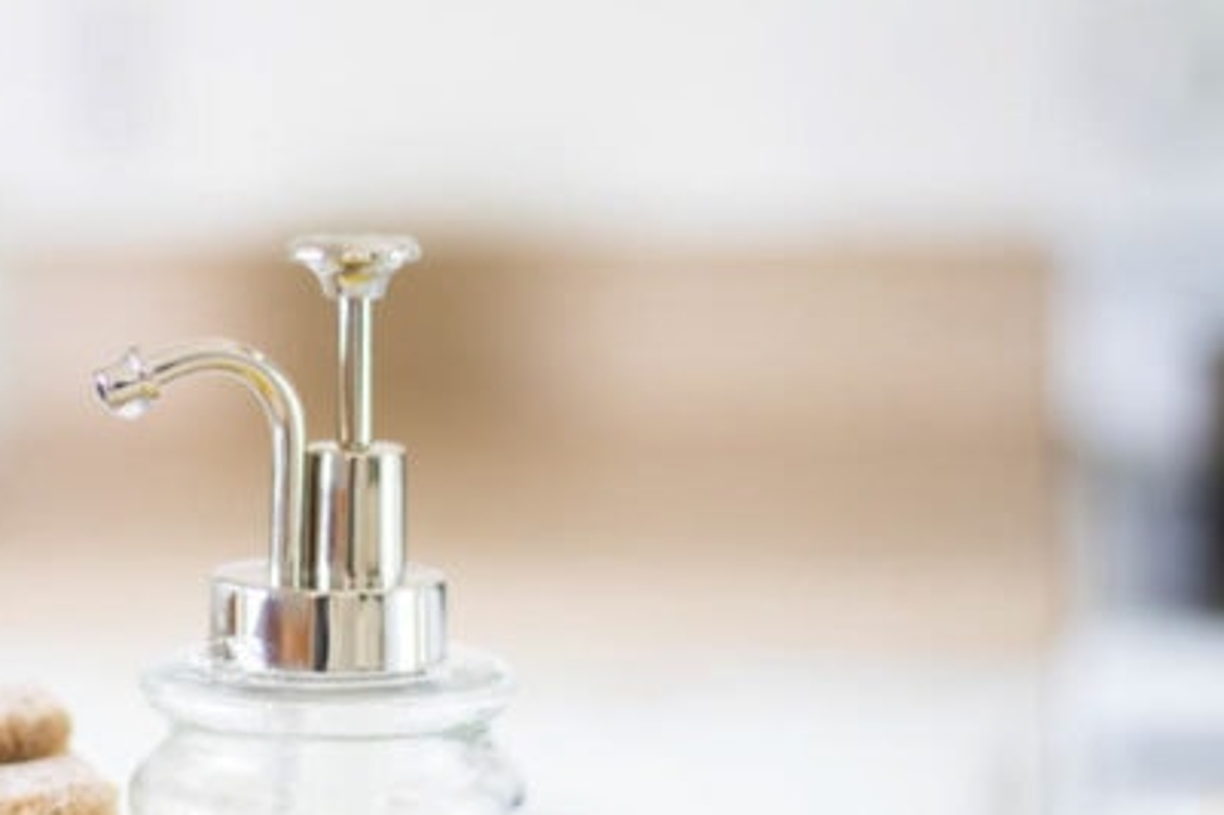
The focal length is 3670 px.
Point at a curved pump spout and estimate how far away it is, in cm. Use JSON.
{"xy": [270, 395], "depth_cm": 67.5}
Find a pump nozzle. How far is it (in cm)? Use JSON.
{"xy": [315, 496], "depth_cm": 68.5}
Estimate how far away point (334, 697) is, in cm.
67.0
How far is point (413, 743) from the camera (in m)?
0.683
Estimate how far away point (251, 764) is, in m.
0.684
